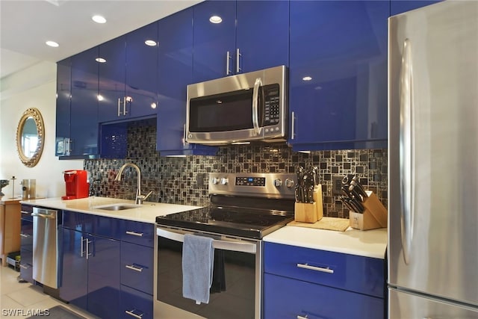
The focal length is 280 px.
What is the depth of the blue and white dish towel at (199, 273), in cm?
151.1
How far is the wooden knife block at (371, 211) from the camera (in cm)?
150.7
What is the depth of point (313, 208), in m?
1.642
